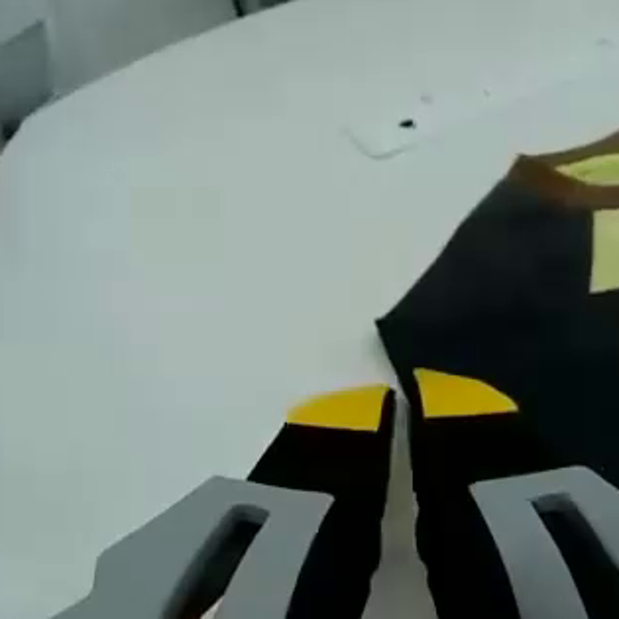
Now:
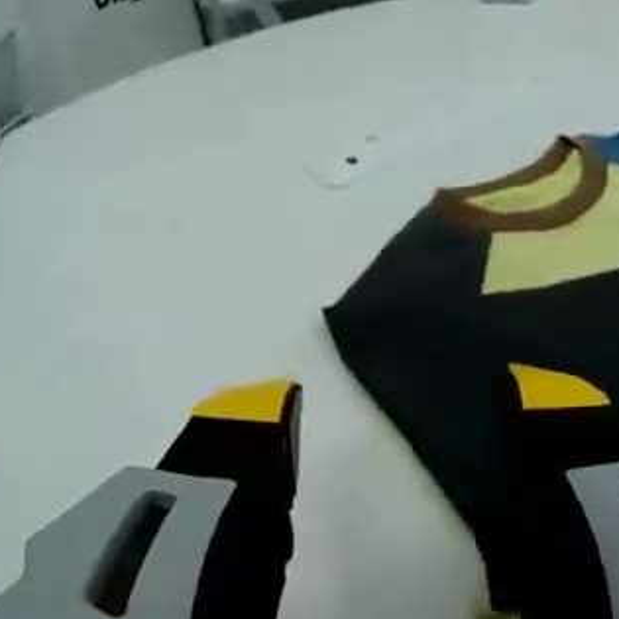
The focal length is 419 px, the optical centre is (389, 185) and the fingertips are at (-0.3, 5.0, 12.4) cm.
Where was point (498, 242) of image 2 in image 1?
[600, 223]
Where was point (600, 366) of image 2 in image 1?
out of view
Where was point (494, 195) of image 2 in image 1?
[586, 164]
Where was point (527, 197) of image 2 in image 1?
out of view
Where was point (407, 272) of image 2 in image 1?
[487, 259]
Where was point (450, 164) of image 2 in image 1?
[515, 132]
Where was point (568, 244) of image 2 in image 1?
out of view
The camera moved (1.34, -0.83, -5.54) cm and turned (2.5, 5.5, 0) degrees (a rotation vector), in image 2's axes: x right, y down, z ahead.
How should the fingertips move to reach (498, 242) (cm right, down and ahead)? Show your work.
Same point in image 1: (600, 223)
Lens distortion: too large to triangulate
Depth ≈ 22.4 cm
Right of the camera ≈ 6.0 cm
Down from the camera ≈ 3.1 cm
From the fingertips = (right, down, depth) − fingertips = (6.0, 3.1, 22.4) − (-0.3, 5.0, 12.4) = (6.3, -1.9, 10.0) cm
If I closed now, would that point be between the fingertips? no
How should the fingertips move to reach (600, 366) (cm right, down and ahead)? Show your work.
Same point in image 1: out of view, so can't triangulate
Depth ≈ 15.1 cm
Right of the camera ≈ 9.0 cm
Down from the camera ≈ 7.8 cm
From the fingertips = (right, down, depth) − fingertips = (9.0, 7.8, 15.1) − (-0.3, 5.0, 12.4) = (9.3, 2.8, 2.7) cm
If I closed now, would that point be between the fingertips? no
